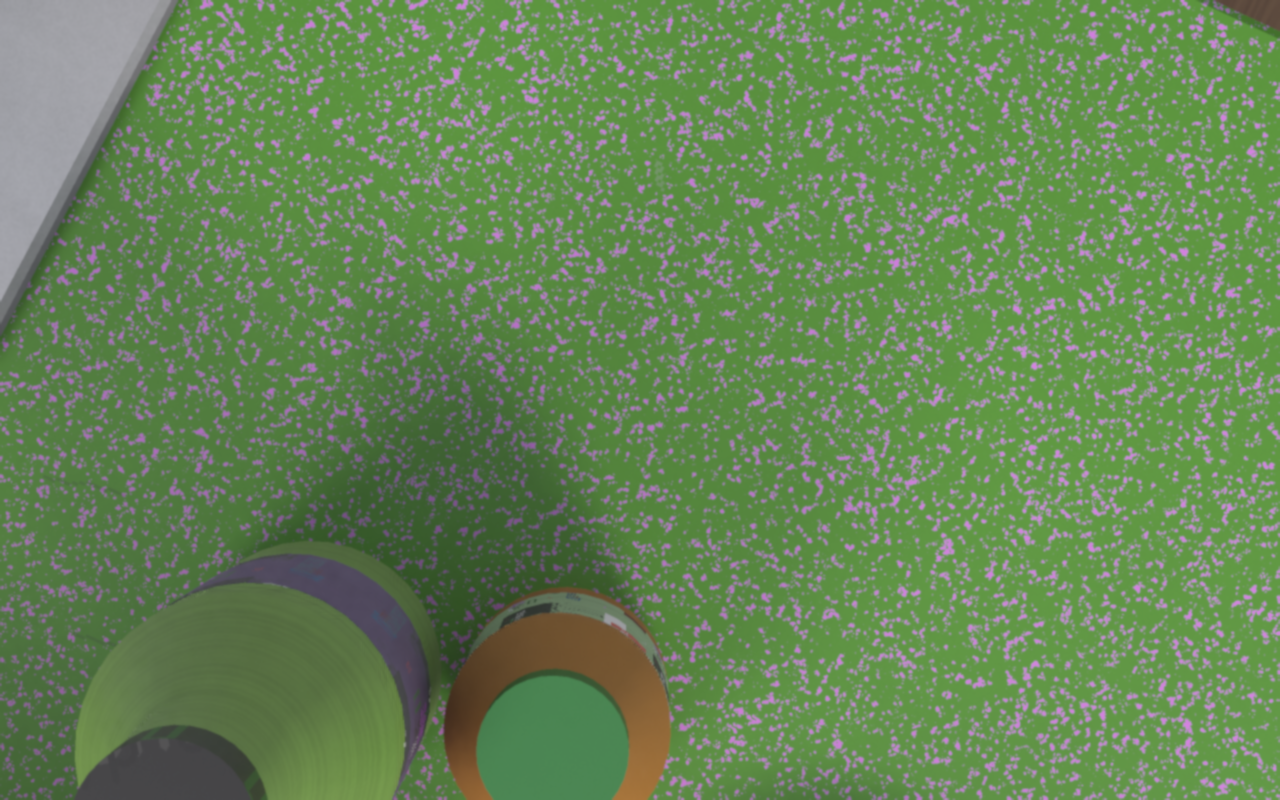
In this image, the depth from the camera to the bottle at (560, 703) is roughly 64.1 cm.
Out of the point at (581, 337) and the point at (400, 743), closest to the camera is the point at (400, 743).
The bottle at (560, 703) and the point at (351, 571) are 7.8 cm apart.
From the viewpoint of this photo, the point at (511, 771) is 64.2 cm away.
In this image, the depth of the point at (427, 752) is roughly 74.8 cm.
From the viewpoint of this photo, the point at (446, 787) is 74.8 cm away.
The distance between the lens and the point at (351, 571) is 69.9 cm.
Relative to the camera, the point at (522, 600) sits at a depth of 73.6 cm.
